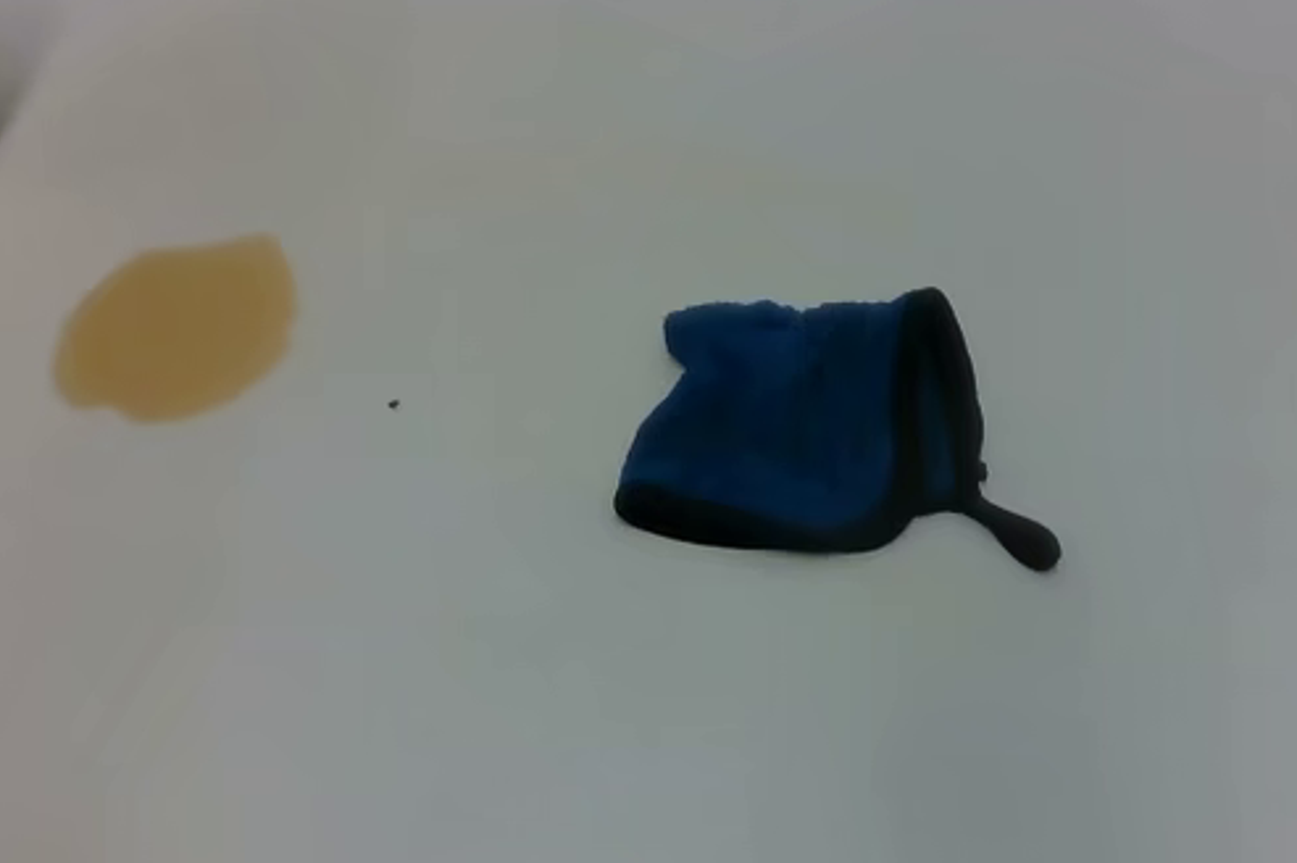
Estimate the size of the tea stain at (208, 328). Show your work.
True size: about 8.7 cm
Edge pixels: (60, 350), (294, 316)
Size in pixels = sqrt((294 - 60)^2 + (350 - 316)^2) = 236 px
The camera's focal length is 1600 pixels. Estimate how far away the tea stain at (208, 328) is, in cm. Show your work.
Depth = focal length * true size / size in pixels = 1600 * 8.7 / 236 = 59.0 cm
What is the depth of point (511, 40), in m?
0.700
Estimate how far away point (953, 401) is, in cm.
58.6
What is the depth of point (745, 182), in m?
0.653
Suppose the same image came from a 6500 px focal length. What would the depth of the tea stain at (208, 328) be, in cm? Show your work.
Depth = focal length * true size / size in pixels = 6500 * 8.7 / 236 = 239.6 cm
